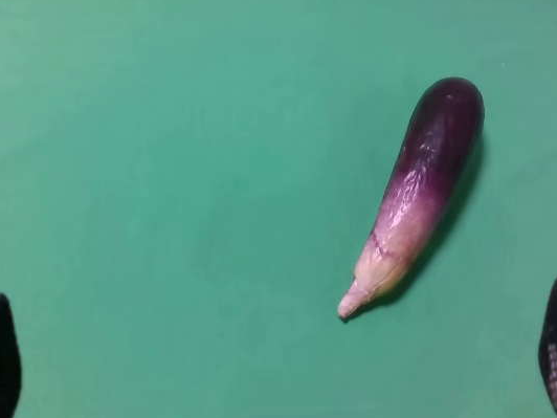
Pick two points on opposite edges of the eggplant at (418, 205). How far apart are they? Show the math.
True span ≈ 3.4 cm
Opposite edges: (385, 190), (442, 216)
Span in pixels = √((442 − 385)² + (216 − 190)²) = 63 px
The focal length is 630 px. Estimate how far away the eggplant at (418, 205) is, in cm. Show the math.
Distance = focal length × true span / span in pixels = 630 × 3.4 / 63 = 34.0 cm
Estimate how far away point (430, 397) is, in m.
0.333
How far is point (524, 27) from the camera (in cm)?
47.2
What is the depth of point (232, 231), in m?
0.373
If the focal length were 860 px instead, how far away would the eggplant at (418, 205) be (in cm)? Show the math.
Distance = focal length × true span / span in pixels = 860 × 3.4 / 63 = 46.4 cm
